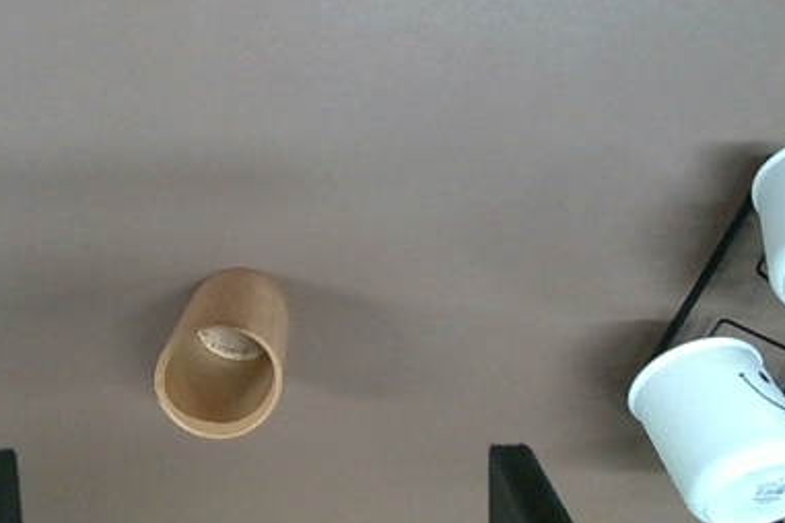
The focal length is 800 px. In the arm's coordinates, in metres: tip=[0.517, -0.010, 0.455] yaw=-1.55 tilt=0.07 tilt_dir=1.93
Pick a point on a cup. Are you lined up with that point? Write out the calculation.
Cup: at (746, 466)
Going straight down, the gripper lands at: (326, 161)
Offset right in the image ≈ 0.252 m
Offset up in the image ≈ -0.162 m
Image right, in the arm's axes = (cos(yaw), sin(yaw)) = (cos(-1.55), sin(-1.55)) = (0.021, -1.000)
Image up, in the arm's axes = (-sin(yaw), cos(yaw)) = (1.000, 0.021)
Move = offset right · image right + offset up · image up = 0.252 · (0.021, -1.000) + (-0.162) · (1.000, 0.021) = (-0.157, -0.255) m
Target = tip + move = (0.517, -0.010) + (-0.157, -0.255) = (0.360, -0.265) m
Distance to move = √((-0.157)² + (-0.255)²) = 0.299 m
Lined up (within 0.02 m)? 0.299 ≥ 0.02, so no
